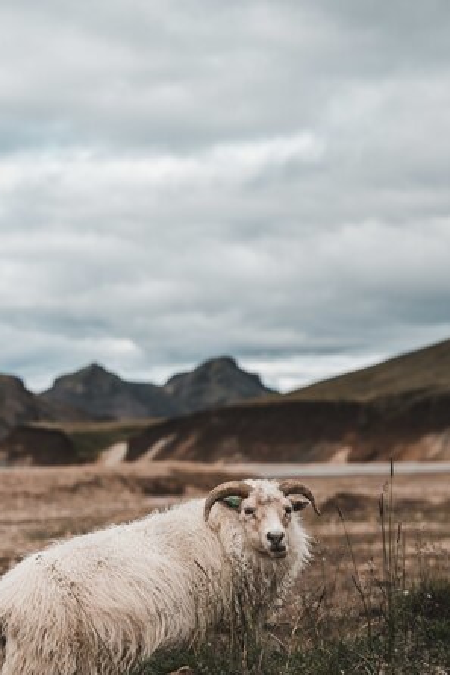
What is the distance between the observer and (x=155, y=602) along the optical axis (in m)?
9.11

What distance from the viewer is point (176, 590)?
932cm

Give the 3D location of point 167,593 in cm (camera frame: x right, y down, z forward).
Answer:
(-52, 233, 924)

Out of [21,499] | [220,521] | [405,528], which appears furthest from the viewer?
[21,499]

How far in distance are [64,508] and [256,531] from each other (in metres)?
28.3

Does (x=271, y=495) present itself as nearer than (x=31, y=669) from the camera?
No

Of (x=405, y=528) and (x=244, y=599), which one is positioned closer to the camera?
(x=244, y=599)

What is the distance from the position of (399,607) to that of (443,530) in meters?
16.7

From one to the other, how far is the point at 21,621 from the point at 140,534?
5.24ft

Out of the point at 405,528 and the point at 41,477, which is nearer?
the point at 405,528

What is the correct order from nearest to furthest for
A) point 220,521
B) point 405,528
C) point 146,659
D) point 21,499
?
1. point 146,659
2. point 220,521
3. point 405,528
4. point 21,499

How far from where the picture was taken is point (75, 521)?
32.2m

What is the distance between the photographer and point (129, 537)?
983 centimetres

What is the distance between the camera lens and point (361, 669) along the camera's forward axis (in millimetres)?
7017

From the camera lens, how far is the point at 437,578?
1087 centimetres

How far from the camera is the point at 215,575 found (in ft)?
31.4

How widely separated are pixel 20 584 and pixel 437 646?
12.0 feet

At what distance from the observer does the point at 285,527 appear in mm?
10355

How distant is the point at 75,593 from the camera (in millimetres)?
8872

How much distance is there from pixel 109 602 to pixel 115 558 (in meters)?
0.54

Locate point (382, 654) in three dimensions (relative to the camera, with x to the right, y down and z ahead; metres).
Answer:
(1.14, 2.28, 7.37)

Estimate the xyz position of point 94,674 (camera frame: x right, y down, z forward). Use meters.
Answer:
(-1.12, 2.89, 8.70)

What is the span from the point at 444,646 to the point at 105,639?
291cm
